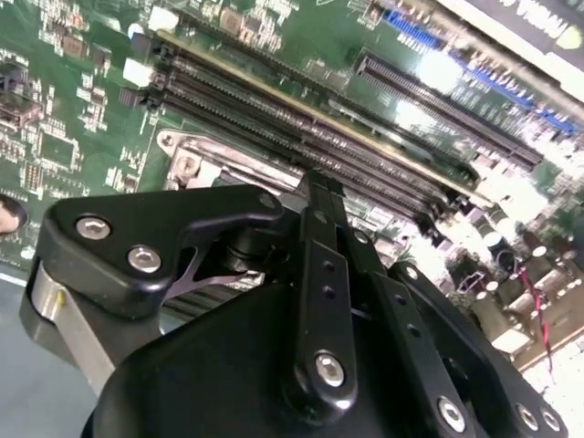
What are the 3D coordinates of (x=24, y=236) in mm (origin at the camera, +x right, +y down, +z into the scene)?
(-146, 11, 196)

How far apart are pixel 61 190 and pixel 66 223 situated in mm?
131

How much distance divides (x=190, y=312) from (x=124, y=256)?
0.163 meters

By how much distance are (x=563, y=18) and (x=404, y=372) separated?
77 millimetres

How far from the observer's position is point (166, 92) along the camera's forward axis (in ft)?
0.475

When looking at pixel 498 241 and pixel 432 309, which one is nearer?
pixel 432 309

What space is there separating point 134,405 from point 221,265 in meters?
0.057

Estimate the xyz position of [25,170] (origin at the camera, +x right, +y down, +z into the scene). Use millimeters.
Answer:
(-129, -23, 173)

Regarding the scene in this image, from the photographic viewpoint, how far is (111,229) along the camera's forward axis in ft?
0.243

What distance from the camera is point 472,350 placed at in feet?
0.301

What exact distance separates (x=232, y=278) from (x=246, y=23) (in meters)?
0.095

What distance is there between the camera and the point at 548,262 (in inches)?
7.11

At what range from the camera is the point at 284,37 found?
0.450ft

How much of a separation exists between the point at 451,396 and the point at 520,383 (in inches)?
1.19

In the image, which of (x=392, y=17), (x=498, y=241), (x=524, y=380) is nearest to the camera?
(x=524, y=380)

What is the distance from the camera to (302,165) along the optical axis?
0.164m

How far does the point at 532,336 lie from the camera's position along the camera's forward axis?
0.188m

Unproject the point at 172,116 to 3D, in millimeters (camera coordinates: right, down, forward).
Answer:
(-51, -43, 156)

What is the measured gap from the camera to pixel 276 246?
109 mm

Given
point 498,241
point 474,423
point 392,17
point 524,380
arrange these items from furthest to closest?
1. point 498,241
2. point 392,17
3. point 524,380
4. point 474,423

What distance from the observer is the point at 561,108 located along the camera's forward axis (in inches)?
3.11

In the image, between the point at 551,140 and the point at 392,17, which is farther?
the point at 551,140
